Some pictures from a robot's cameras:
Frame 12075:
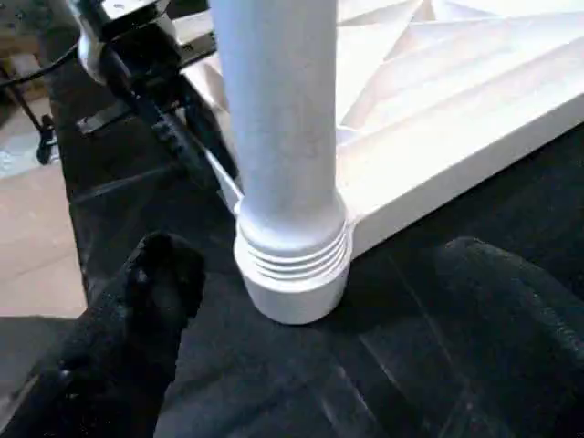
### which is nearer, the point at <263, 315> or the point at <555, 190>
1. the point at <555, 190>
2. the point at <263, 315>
2

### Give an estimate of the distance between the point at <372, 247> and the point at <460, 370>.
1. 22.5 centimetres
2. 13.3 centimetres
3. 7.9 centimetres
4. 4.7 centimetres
3

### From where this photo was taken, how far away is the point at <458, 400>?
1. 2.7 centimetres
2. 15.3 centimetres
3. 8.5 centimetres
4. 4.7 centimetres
2

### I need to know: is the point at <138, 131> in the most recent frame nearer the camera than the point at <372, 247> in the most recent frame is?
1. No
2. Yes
1

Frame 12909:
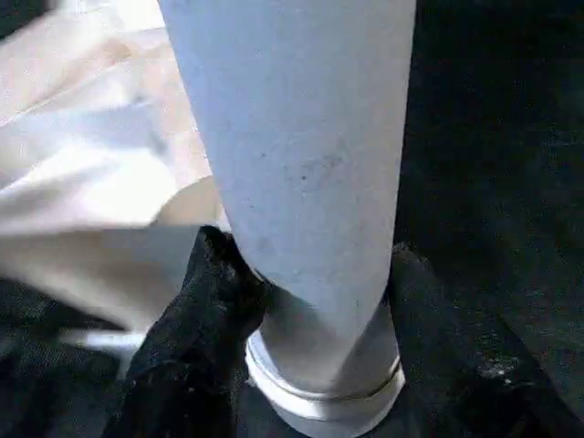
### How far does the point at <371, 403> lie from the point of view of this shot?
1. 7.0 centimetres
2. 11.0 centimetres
2

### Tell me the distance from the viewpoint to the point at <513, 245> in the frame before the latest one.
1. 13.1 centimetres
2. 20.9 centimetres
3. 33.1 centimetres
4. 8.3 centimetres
2

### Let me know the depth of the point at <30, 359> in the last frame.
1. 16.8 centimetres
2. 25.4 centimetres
1

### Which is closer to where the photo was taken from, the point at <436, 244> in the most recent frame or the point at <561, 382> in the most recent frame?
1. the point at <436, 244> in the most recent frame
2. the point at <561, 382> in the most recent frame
2

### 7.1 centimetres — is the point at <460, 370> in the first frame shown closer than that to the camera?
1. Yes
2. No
2

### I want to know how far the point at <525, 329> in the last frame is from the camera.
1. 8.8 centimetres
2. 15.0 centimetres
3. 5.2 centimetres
2

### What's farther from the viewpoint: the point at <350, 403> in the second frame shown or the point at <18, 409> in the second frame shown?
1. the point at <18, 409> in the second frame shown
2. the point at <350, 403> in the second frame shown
1

